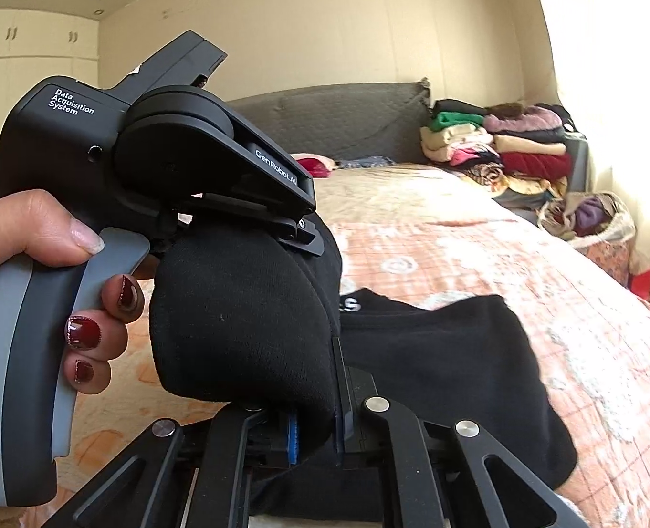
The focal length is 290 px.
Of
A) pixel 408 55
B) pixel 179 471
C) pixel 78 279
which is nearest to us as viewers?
pixel 179 471

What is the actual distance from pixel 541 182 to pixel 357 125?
127.0 centimetres

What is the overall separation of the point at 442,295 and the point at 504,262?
17.2cm

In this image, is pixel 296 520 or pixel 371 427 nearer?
pixel 371 427

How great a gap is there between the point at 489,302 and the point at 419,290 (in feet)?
0.382

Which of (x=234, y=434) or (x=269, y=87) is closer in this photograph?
(x=234, y=434)

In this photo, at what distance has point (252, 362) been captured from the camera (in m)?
0.073

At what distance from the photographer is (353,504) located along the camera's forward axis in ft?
0.442

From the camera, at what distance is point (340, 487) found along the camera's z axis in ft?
0.478

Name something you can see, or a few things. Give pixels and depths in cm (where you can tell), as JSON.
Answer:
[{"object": "grey headboard", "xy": [341, 114], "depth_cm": 187.5}, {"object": "black garment", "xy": [451, 357]}]

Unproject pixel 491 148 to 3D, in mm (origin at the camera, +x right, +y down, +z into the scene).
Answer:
(961, -669, 1394)

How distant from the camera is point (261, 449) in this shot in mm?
62

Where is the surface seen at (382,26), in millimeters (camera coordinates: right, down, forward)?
(482, -1909, 1741)

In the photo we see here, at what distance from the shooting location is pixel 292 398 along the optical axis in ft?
0.248

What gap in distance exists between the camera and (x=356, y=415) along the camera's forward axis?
0.244 ft

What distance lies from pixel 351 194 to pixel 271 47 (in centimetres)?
178.2

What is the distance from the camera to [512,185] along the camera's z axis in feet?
4.414

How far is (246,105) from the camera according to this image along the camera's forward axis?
1.929m
